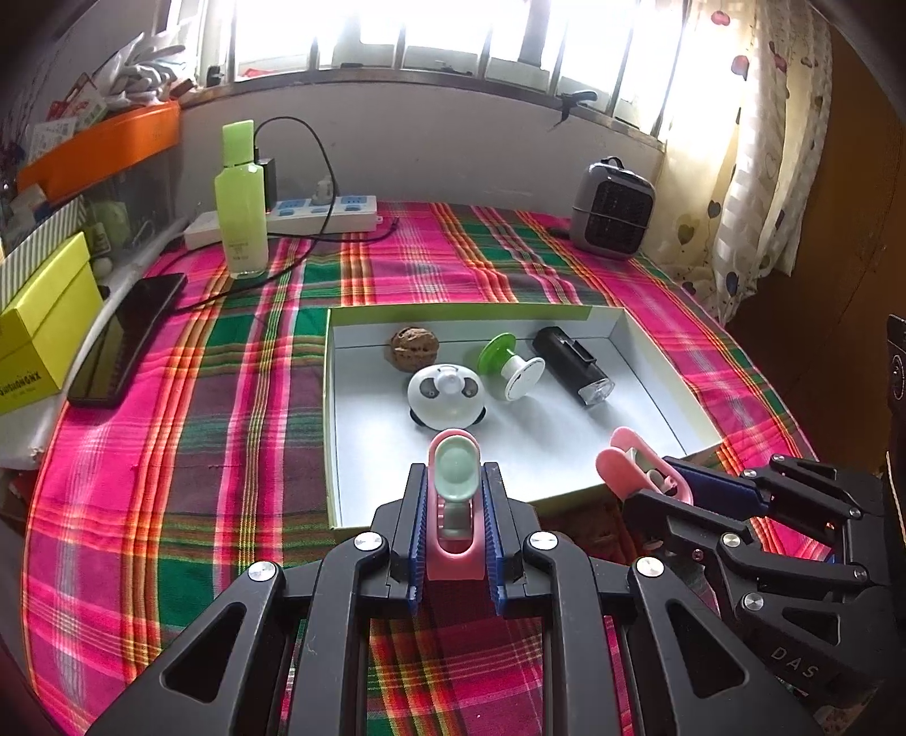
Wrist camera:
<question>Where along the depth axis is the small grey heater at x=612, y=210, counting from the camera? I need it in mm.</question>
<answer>About 392 millimetres</answer>
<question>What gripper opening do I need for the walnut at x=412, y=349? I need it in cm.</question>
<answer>About 3.2 centimetres</answer>
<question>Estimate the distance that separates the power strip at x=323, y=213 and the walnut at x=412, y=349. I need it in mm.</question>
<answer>About 262 millimetres</answer>
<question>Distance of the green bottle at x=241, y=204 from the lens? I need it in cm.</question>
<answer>About 23.6 centimetres</answer>
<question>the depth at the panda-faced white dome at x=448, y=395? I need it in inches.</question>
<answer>About 7.8 inches</answer>
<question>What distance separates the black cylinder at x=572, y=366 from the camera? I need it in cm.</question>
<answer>About 23.3 centimetres</answer>
